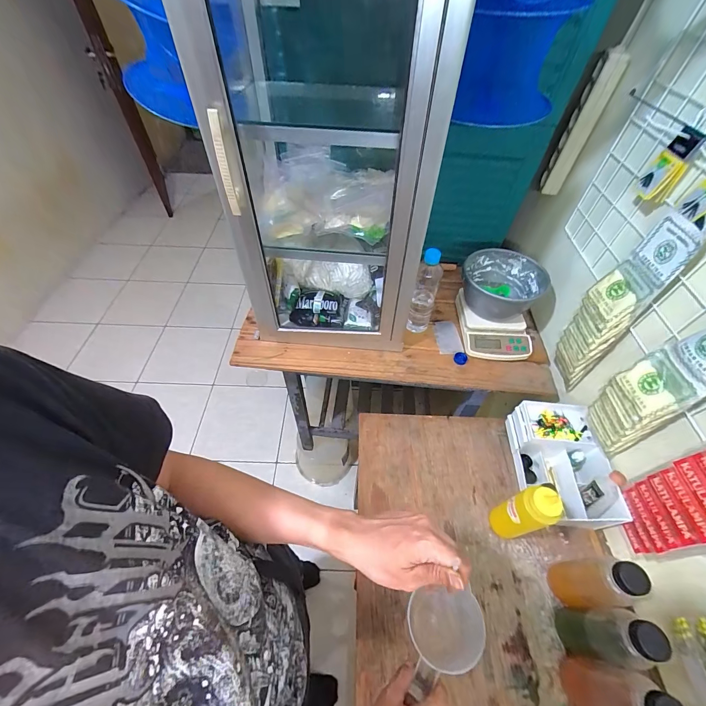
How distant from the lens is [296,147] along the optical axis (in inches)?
26.03

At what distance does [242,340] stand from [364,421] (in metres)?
0.370

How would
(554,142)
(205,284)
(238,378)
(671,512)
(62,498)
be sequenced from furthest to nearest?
1. (205,284)
2. (238,378)
3. (554,142)
4. (671,512)
5. (62,498)

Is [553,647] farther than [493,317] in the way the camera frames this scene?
No

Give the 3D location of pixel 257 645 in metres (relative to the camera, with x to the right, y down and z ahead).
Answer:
(-0.085, 0.263, 0.289)

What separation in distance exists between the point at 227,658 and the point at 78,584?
0.131m

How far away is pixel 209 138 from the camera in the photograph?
493 mm

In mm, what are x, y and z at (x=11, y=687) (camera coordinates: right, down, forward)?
(-157, 154, 148)

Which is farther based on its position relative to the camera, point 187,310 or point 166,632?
point 187,310

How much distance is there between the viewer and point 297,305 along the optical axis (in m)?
0.768

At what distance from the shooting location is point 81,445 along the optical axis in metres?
0.222

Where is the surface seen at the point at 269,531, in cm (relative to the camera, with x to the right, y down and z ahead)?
(-9.5, 20.4, 36.8)

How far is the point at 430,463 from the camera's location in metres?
0.722

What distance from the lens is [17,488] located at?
181 millimetres

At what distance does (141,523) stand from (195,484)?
0.145 metres

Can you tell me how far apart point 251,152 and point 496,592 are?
1.022 m

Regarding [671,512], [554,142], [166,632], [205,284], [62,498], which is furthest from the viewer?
[205,284]

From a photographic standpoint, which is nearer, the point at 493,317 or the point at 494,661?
the point at 494,661

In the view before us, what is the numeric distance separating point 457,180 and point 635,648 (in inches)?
35.56

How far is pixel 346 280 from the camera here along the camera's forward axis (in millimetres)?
778

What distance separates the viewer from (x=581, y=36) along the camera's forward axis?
0.554 meters

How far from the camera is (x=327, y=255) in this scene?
640 millimetres

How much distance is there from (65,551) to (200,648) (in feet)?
0.408
